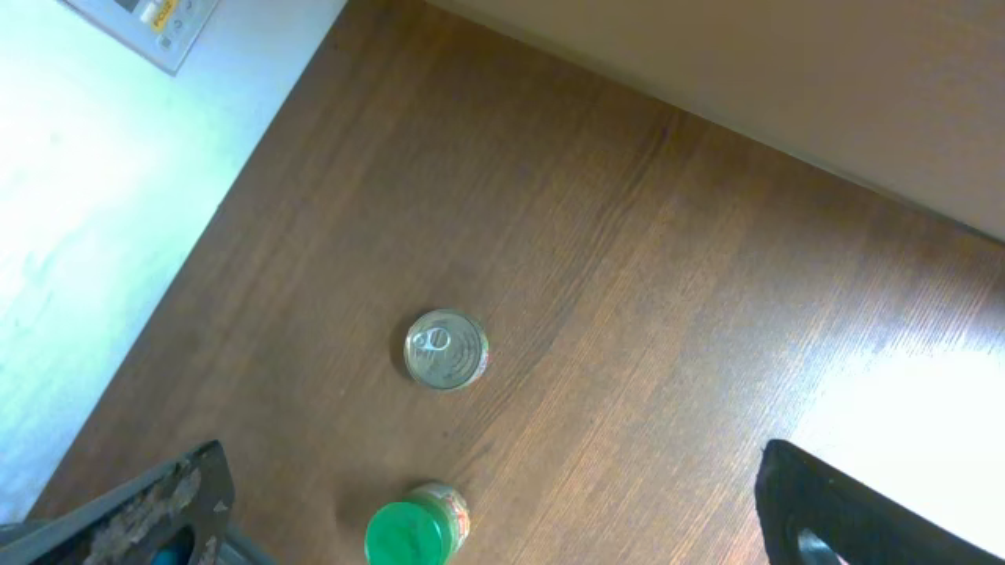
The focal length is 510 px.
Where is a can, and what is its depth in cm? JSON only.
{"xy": [445, 339], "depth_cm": 47.6}
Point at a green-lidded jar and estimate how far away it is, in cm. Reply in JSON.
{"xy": [420, 526], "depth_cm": 39.9}
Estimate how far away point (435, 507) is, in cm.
41.7
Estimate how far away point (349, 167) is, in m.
0.571
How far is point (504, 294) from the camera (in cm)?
50.5
